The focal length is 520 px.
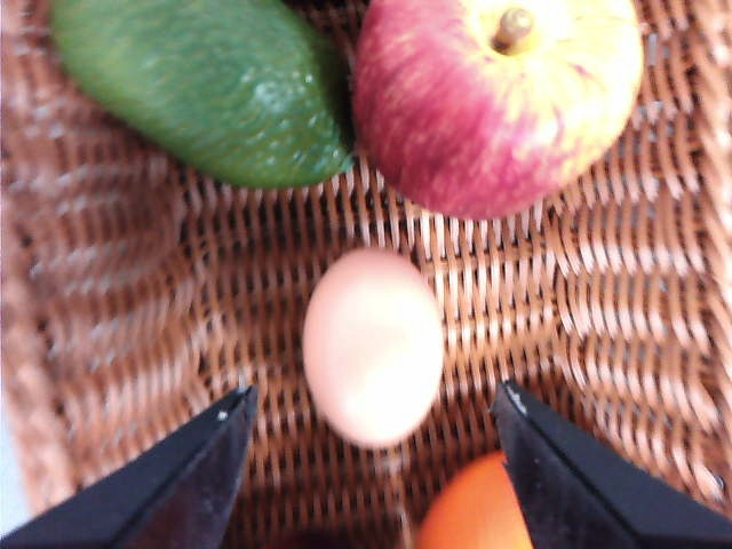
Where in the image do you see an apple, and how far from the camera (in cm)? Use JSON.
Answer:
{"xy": [494, 101], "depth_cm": 10.9}

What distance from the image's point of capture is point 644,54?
0.147 meters

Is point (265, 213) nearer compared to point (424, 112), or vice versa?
point (424, 112)

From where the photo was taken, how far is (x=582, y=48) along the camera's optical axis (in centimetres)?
11.1

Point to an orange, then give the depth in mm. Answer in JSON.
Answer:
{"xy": [477, 511], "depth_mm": 153}

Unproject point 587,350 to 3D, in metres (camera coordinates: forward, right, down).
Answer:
(0.184, 0.073, 0.027)

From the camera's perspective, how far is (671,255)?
0.495ft

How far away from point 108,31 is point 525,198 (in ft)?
0.343

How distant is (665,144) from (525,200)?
49 mm

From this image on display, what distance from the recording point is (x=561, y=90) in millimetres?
110

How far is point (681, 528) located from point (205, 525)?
0.257 feet

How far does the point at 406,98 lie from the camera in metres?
0.114

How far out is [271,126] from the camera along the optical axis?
0.428 ft

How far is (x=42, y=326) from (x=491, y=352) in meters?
0.139

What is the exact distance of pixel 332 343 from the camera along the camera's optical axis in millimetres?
148

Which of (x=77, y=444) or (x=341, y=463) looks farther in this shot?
(x=341, y=463)

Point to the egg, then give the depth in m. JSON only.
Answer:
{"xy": [373, 345], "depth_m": 0.146}

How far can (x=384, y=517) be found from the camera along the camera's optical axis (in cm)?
19.2

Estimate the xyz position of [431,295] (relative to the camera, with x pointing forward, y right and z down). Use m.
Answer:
(0.159, 0.016, 0.007)

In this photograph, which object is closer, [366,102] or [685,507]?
[685,507]

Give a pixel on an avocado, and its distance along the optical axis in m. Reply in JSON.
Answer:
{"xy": [203, 86], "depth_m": 0.122}
